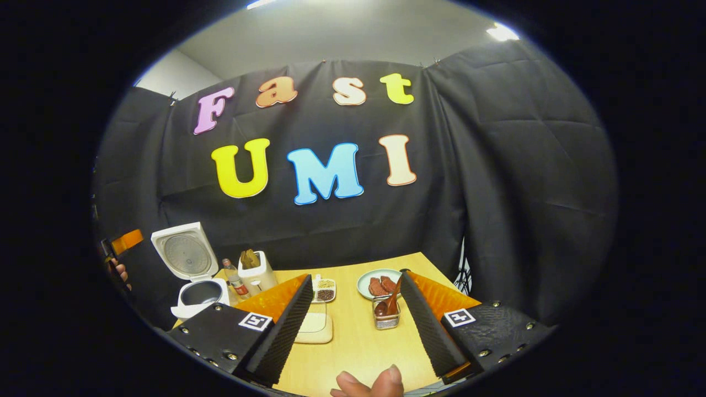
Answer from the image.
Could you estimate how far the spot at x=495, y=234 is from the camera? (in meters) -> 0.629m.
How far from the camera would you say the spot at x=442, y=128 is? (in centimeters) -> 85.0cm.
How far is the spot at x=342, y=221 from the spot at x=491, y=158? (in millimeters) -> 819mm.
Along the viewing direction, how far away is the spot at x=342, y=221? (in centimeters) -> 87.8cm.
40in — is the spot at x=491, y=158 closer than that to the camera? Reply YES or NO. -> YES.
